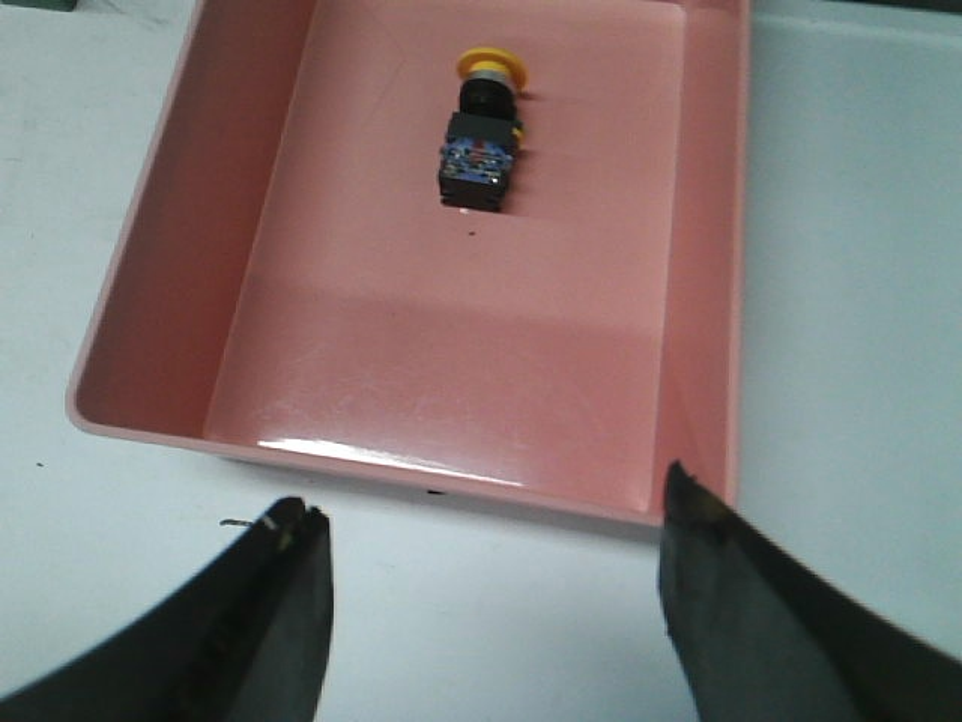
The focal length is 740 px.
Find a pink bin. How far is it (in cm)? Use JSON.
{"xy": [302, 315], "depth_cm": 37.6}
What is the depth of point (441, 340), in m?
0.37
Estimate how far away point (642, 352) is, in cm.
36.8
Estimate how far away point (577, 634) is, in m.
0.33
